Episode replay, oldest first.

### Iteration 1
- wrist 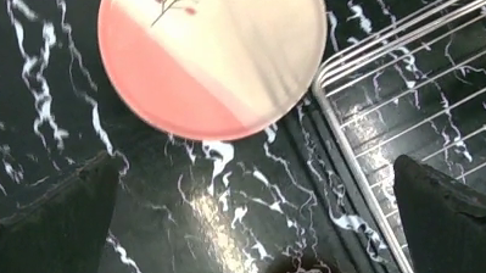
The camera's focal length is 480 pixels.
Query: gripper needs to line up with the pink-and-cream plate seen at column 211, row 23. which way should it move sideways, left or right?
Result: Left
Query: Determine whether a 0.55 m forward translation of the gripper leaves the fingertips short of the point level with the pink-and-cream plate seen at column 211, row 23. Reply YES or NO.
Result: NO

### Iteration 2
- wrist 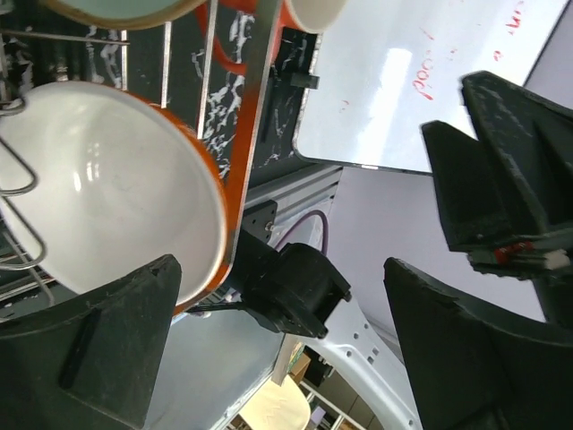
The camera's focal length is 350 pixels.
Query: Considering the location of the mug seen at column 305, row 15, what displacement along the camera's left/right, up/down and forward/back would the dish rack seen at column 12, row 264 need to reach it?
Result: 0.175 m right, 0.150 m up, 0.003 m forward
